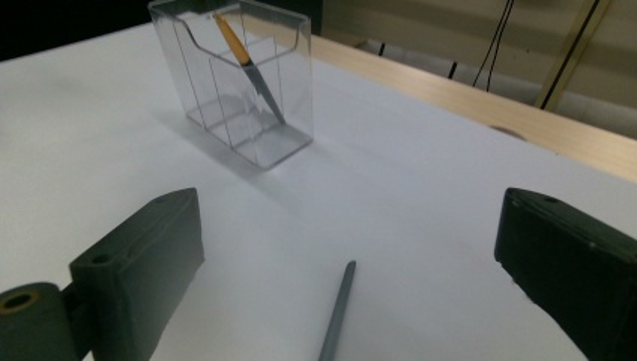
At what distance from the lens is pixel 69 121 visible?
31.8cm

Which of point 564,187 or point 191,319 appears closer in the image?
point 191,319

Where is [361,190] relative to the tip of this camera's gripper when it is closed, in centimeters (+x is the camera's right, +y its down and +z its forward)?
(2.3, 0.1, 12.7)

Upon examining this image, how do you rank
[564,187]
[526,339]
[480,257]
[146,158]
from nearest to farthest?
[526,339]
[480,257]
[564,187]
[146,158]

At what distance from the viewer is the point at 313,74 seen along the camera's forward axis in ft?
1.242

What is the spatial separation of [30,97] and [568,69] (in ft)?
4.770

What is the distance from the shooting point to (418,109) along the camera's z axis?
0.318m

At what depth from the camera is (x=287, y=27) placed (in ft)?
0.762

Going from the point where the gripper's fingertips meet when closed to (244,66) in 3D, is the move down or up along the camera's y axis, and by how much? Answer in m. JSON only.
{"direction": "up", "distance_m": 0.076}

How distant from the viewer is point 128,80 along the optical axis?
381 millimetres

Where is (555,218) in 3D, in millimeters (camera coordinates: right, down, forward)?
(49, 8, 67)

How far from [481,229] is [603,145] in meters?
0.190

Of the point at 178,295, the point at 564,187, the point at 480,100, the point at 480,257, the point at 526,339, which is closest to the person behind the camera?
the point at 178,295

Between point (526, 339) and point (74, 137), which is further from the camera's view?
point (74, 137)

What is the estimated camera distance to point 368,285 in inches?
7.22

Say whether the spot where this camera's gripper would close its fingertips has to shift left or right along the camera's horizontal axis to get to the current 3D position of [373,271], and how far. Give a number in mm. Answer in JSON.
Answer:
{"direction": "right", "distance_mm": 23}

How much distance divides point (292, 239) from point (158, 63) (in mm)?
336

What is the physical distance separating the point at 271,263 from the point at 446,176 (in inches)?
5.72

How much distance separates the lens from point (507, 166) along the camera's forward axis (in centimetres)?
25.3

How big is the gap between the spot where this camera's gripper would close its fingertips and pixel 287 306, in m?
0.092

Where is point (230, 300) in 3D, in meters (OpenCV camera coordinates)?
(-0.048, 0.066, 0.179)

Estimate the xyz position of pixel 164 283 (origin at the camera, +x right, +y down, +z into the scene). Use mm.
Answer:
(-30, 20, 64)

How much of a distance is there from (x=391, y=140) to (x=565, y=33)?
47.15 inches

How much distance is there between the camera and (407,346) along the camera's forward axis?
0.159 metres

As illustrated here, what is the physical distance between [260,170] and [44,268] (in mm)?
149

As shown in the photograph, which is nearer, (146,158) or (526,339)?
(526,339)

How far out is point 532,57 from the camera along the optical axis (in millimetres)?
1175
